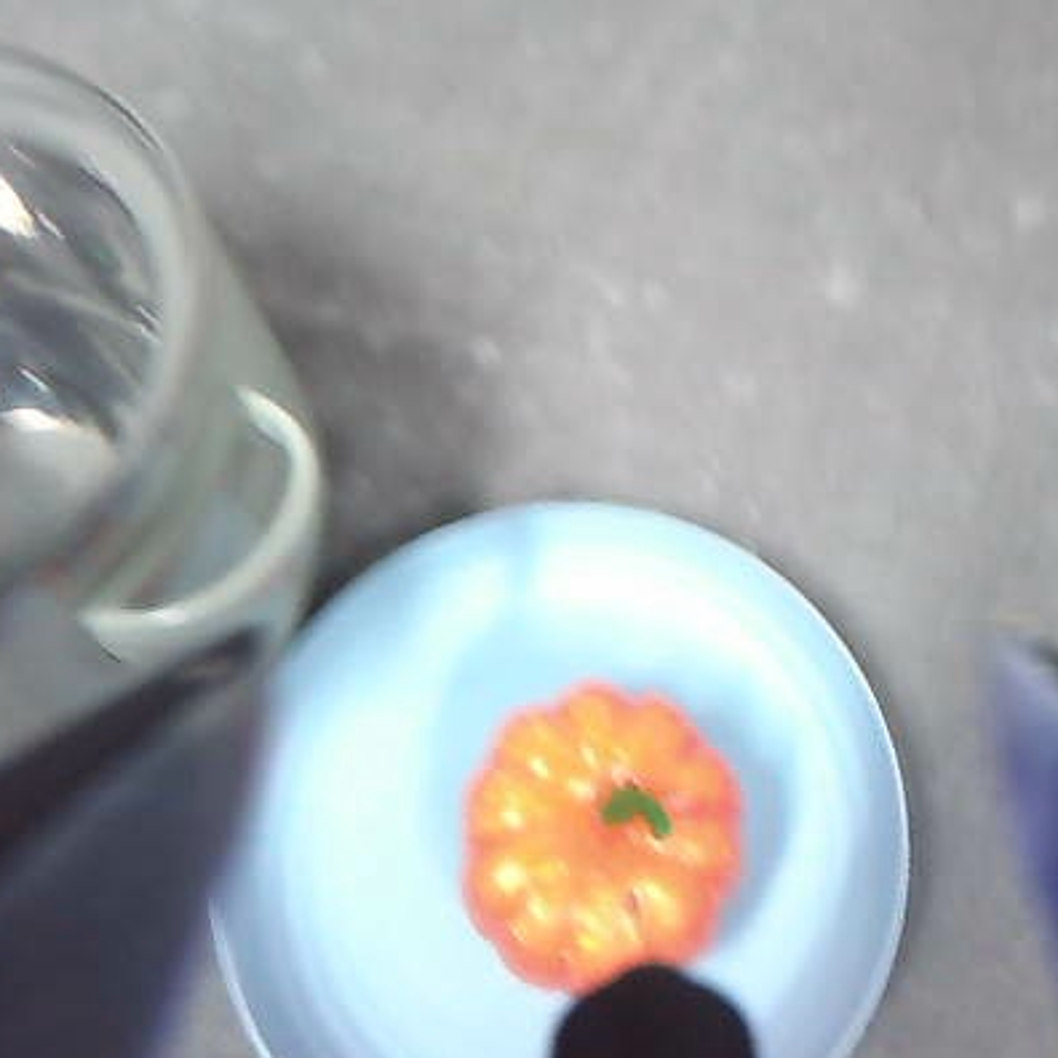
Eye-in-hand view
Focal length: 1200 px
Does the pumpkin surpass 2 inches in width? Yes.
Estimate how far from the lens the pumpkin is. 12.3 inches.
